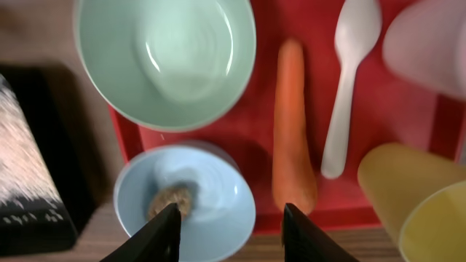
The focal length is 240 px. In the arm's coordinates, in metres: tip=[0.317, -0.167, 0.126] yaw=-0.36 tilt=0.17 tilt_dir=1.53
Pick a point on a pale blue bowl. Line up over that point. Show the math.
Pale blue bowl: pixel (193, 164)
Where the gripper would land: (240, 127)
Gap right in the image: about -0.045 m
Gap up in the image: about -0.037 m
Image right, in the arm's axes = (cos(yaw), sin(yaw)) = (cos(-0.36), sin(-0.36)) = (0.936, -0.352)
Image up, in the arm's axes = (-sin(yaw), cos(yaw)) = (0.352, 0.936)
Move = gap right * image right + gap up * image up = -0.045 * (0.936, -0.352) + (-0.037) * (0.352, 0.936) = (-0.055, -0.019) m
Target = tip + move = (0.317, -0.167) + (-0.055, -0.019) = (0.262, -0.186) m
Length of the move = sqrt((-0.055)^2 + (-0.019)^2) = 0.058 m
Lined up to begin with (within 0.02 m)? 0.058 >= 0.02, so no
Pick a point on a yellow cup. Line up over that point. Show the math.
Yellow cup: pixel (411, 181)
Where the gripper would land: (240, 127)
Gap right in the image: about 0.119 m
Gap up in the image: about -0.018 m
Image right, in the arm's axes = (cos(yaw), sin(yaw)) = (cos(-0.36), sin(-0.36)) = (0.936, -0.352)
Image up, in the arm's axes = (-sin(yaw), cos(yaw)) = (0.352, 0.936)
Move = gap right * image right + gap up * image up = 0.119 * (0.936, -0.352) + (-0.018) * (0.352, 0.936) = (0.105, -0.059) m
Target = tip + move = (0.317, -0.167) + (0.105, -0.059) = (0.422, -0.226) m
Length of the move = sqrt(0.105^2 + (-0.059)^2) = 0.120 m
Lined up to begin with (within 0.02 m)? 0.120 >= 0.02, so no
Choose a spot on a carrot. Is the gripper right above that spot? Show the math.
Carrot: pixel (293, 177)
Where the gripper would land: (240, 127)
Gap right in the image: about 0.047 m
Gap up in the image: about -0.036 m
Image right, in the arm's axes = (cos(yaw), sin(yaw)) = (cos(-0.36), sin(-0.36)) = (0.936, -0.352)
Image up, in the arm's axes = (-sin(yaw), cos(yaw)) = (0.352, 0.936)
Move = gap right * image right + gap up * image up = 0.047 * (0.936, -0.352) + (-0.036) * (0.352, 0.936) = (0.031, -0.050) m
Target = tip + move = (0.317, -0.167) + (0.031, -0.050) = (0.348, -0.217) m
Length of the move = sqrt(0.031^2 + (-0.050)^2) = 0.059 m
Lined up (within 0.02 m)? 0.059 >= 0.02, so no
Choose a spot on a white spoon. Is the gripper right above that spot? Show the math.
White spoon: pixel (360, 19)
Where the gripper would land: (240, 127)
Gap right in the image: about 0.092 m
Gap up in the image: about 0.091 m
Image right, in the arm's axes = (cos(yaw), sin(yaw)) = (cos(-0.36), sin(-0.36)) = (0.936, -0.352)
Image up, in the arm's axes = (-sin(yaw), cos(yaw)) = (0.352, 0.936)
Move = gap right * image right + gap up * image up = 0.092 * (0.936, -0.352) + 0.091 * (0.352, 0.936) = (0.118, 0.053) m
Target = tip + move = (0.317, -0.167) + (0.118, 0.053) = (0.435, -0.114) m
Length of the move = sqrt(0.118^2 + 0.053^2) = 0.129 m
Lined up (within 0.02 m)? 0.129 >= 0.02, so no
